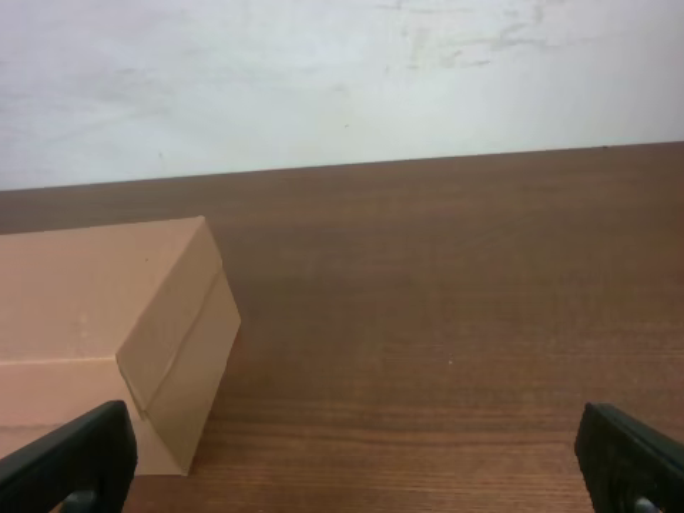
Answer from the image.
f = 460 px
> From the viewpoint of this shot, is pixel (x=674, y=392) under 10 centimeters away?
No.
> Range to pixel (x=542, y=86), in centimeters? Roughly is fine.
Its depth is about 54 centimeters.
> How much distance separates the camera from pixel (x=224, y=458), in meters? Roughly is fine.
Somewhere near 0.28 meters.
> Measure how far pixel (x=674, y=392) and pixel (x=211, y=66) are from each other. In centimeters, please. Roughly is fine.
The distance is about 57 centimeters.
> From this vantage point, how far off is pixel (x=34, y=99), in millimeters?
Pixel (x=34, y=99) sits about 622 millimeters away.
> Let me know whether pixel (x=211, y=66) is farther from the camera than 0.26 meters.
Yes.
